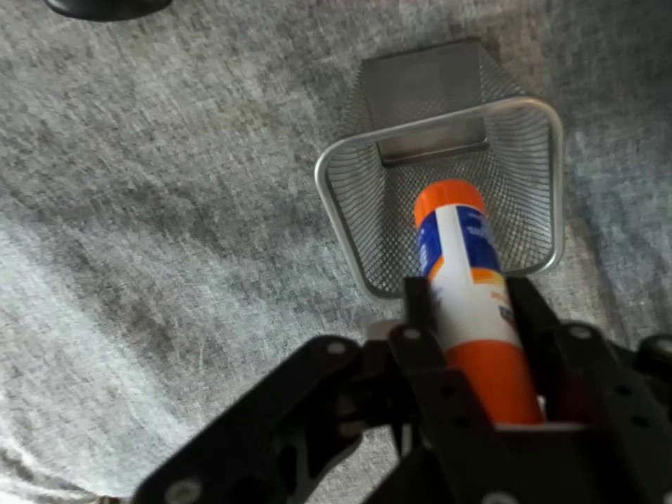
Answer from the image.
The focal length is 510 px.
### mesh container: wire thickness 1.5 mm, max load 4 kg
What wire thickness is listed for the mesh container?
The listed wire thickness is 1.5 mm.

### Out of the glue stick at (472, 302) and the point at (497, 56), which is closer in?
the glue stick at (472, 302)

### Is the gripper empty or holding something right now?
It's holding something between its fingers.

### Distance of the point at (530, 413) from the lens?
0.119 meters

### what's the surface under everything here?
Grey woven fabric

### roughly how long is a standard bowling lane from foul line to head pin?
About 18.3 m (60 ft)

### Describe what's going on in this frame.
A black gripper is holding an orange, white and blue glue stick over a silver mesh container. The container lies on grey fabric, and part of a black object shows at the top left edge.

